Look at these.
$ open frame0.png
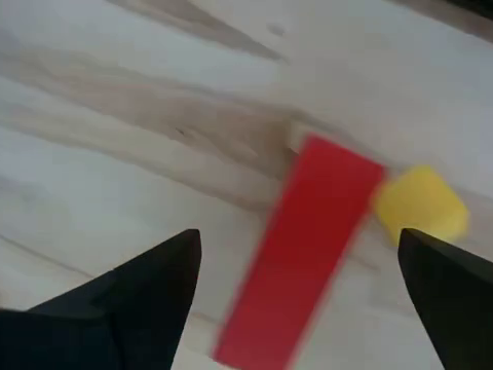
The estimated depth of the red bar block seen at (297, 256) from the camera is 11.4 cm.
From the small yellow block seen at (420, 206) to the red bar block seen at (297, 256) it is 6.8 cm.
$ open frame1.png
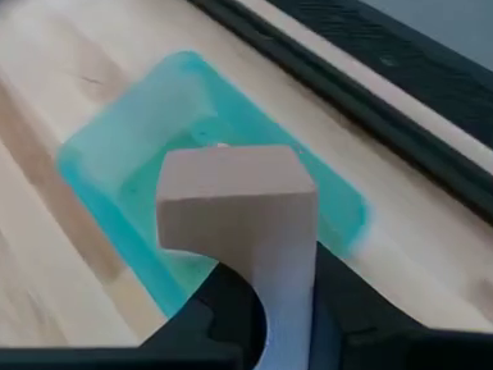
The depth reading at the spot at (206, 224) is 8.4 cm.
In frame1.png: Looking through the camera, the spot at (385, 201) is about 30.3 cm away.
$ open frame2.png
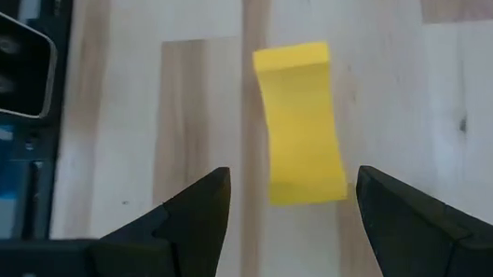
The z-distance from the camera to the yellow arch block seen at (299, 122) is 12.4 cm.
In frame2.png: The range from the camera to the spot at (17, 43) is 14.0 cm.
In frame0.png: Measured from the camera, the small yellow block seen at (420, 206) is 14.3 cm away.
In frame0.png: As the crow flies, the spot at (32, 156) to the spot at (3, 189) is 2.3 cm.
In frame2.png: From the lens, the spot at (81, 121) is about 16.4 cm away.
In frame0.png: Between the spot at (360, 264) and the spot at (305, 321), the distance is 5.5 cm.
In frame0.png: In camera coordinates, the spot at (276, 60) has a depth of 14.7 cm.
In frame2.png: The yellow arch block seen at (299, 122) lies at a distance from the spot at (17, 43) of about 13.2 cm.
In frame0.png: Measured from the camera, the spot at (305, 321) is 11.8 cm away.
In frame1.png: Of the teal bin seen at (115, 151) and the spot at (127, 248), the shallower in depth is the spot at (127, 248).
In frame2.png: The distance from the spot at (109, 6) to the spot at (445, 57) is 17.6 cm.
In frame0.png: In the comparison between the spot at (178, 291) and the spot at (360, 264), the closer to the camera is the spot at (178, 291).
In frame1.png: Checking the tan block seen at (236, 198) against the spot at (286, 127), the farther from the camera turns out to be the spot at (286, 127).
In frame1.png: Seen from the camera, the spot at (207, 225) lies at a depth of 8.4 cm.
